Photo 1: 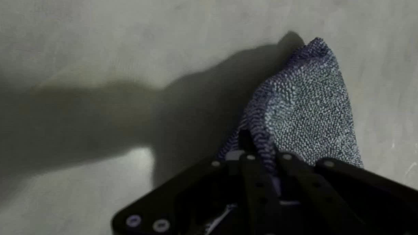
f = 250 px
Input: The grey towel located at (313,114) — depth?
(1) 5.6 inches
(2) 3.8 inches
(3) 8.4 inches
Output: 3
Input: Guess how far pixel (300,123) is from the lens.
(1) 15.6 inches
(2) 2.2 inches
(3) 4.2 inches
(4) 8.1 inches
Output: 4
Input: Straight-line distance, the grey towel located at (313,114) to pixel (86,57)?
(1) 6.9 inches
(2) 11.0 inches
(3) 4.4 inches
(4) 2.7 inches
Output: 1
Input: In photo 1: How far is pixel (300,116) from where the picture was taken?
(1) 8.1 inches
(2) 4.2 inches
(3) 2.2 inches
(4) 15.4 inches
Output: 1
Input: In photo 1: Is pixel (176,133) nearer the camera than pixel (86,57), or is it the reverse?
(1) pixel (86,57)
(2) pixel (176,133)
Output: 1
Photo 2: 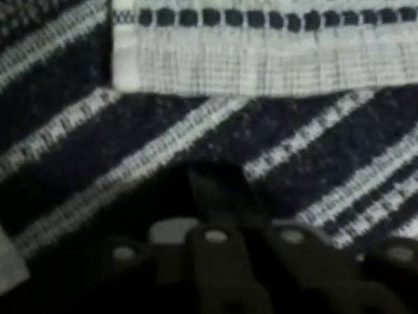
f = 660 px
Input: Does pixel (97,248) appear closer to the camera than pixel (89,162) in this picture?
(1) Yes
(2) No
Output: 1
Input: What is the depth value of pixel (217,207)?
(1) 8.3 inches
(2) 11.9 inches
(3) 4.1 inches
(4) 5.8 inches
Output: 4
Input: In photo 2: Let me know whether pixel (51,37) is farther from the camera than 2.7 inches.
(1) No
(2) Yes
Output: 2
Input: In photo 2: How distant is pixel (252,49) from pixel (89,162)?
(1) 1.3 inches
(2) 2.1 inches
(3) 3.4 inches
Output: 2
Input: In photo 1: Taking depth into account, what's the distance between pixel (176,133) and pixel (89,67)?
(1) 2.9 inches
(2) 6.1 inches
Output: 1
